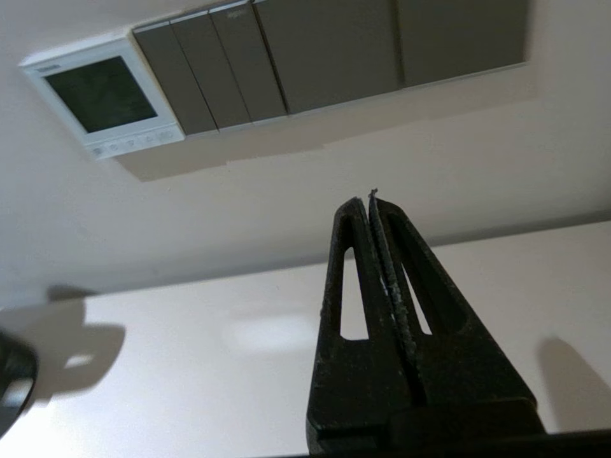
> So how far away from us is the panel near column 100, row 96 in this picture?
The depth is 31.3cm.
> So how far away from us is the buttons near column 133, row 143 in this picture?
The depth is 34.4cm.
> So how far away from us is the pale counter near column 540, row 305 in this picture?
The depth is 35.0cm.
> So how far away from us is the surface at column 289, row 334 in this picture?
The depth is 39.9cm.
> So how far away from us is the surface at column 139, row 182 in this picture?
The depth is 39.8cm.
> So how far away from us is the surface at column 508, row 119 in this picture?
The depth is 32.8cm.
